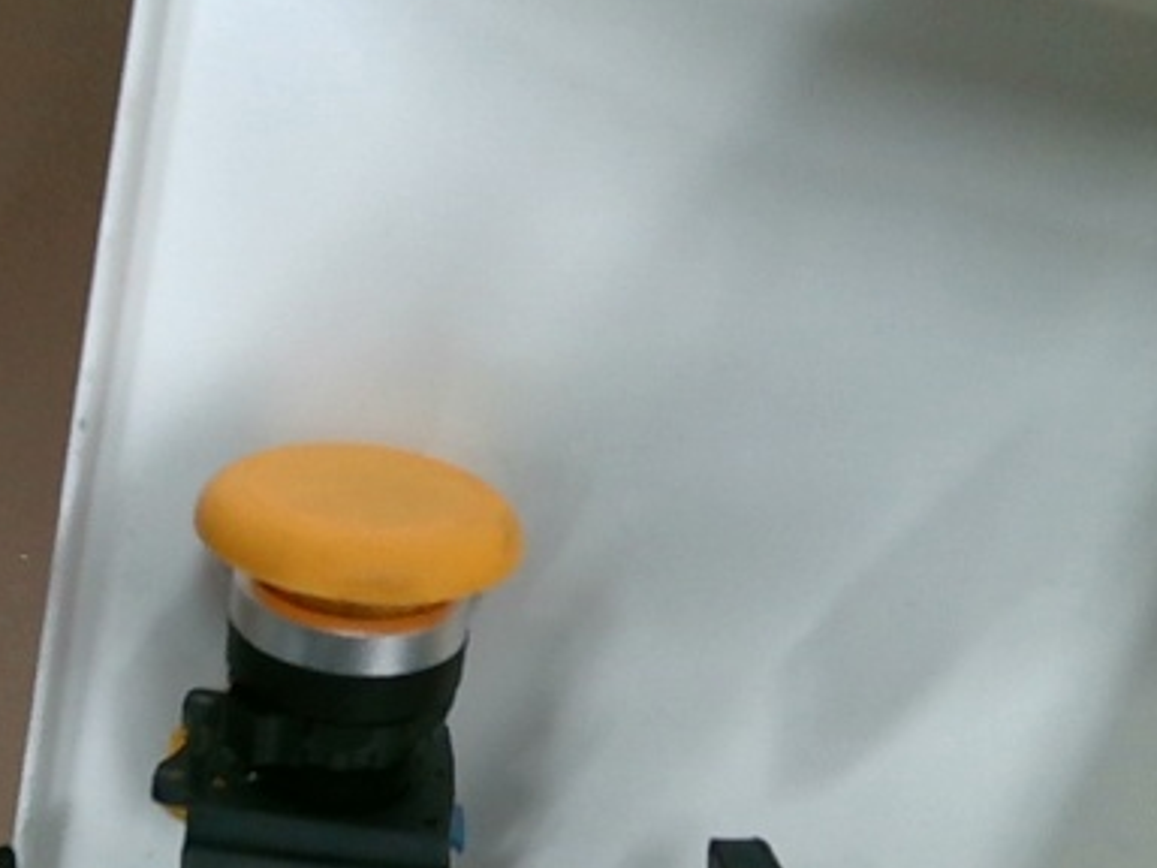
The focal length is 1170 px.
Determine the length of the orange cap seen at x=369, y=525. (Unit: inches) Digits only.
1.5
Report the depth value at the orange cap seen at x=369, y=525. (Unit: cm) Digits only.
13.0
